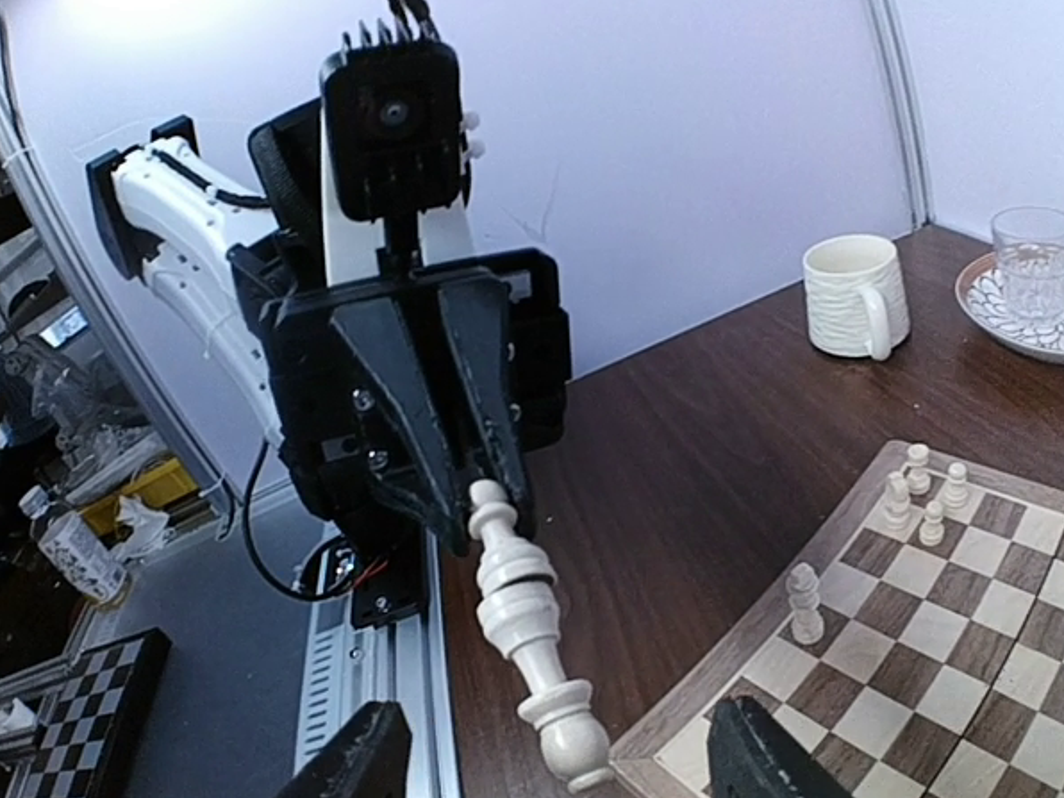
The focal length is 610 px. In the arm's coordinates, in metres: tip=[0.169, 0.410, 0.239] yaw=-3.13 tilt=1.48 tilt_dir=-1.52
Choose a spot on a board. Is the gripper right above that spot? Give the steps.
Board: at (952, 695)
Going straight down, the gripper lands at: (574, 752)
Gap right in the image ≈ 0.129 m
Gap up in the image ≈ 0.076 m
Image right, in the arm's axes = (cos(yaw), sin(yaw)) = (cos(-3.13), sin(-3.13)) = (-1.000, -0.012)
Image up, in the arm's axes = (-sin(yaw), cos(yaw)) = (0.012, -1.000)
Move = gap right × image right + gap up × image up = 0.129 × (-1.000, -0.012) + 0.076 × (0.012, -1.000) = (-0.128, -0.078) m
Target = tip + move = (0.169, 0.410) + (-0.128, -0.078) = (0.041, 0.332) m
Distance to move = √((-0.128)² + (-0.078)²) = 0.150 m
Lined up (within 0.02 m)? 0.150 ≥ 0.02, so no
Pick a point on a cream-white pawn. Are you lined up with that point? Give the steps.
Cream-white pawn: at (518, 611)
Going straight down, the gripper lands at: (574, 752)
Gap right in the image ≈ -0.006 m
Gap up in the image ≈ 0.024 m
Image right, in the arm's axes = (cos(yaw), sin(yaw)) = (cos(-3.13), sin(-3.13)) = (-1.000, -0.012)
Image up, in the arm's axes = (-sin(yaw), cos(yaw)) = (0.012, -1.000)
Move = gap right × image right + gap up × image up = -0.006 × (-1.000, -0.012) + 0.024 × (0.012, -1.000) = (0.006, -0.024) m
Target = tip + move = (0.169, 0.410) + (0.006, -0.024) = (0.175, 0.386) m
Distance to move = √(0.006² + (-0.024)²) = 0.025 m
Lined up (within 0.02 m)? 0.025 ≥ 0.02, so no
